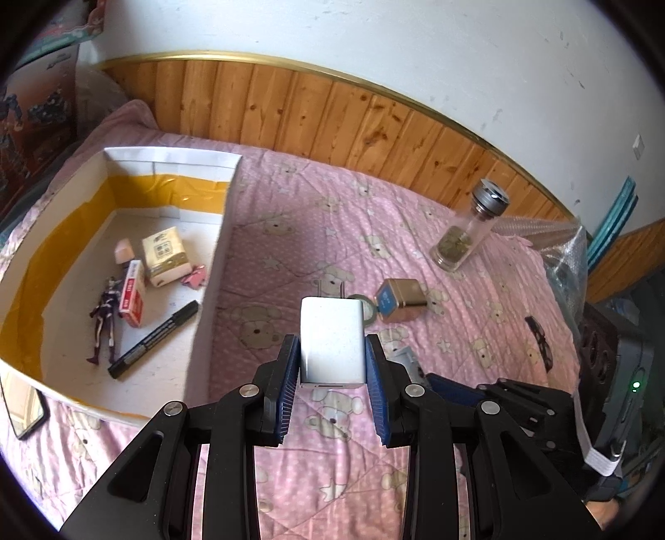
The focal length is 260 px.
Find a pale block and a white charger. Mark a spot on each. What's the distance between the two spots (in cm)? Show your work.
Pale block: at (124, 251), depth ~ 23.1 cm
White charger: at (331, 341), depth ~ 11.2 cm
Gap across the image ~ 24.8 cm
Depth gap = 23.1 - 11.2 = 11.9 cm
Straight-line distance = sqrt(gap across the image**2 + depth gap**2) = sqrt(24.8**2 + 11.9**2) = 27.5 cm
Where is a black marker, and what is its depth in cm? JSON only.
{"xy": [153, 340], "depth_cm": 21.6}
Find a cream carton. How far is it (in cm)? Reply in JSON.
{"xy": [164, 256], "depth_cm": 26.4}
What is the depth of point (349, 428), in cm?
23.7
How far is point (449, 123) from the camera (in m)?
0.483
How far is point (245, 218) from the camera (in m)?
0.384
